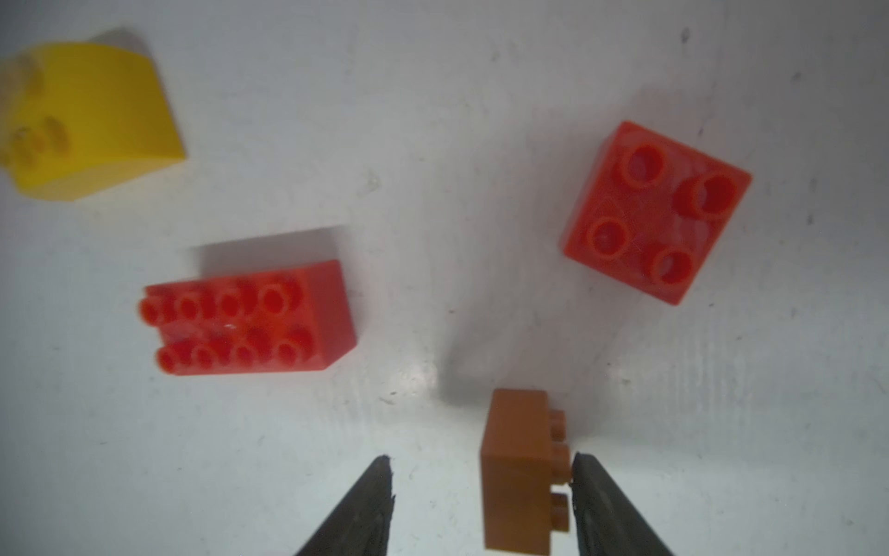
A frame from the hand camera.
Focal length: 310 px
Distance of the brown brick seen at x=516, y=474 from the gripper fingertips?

17 millimetres

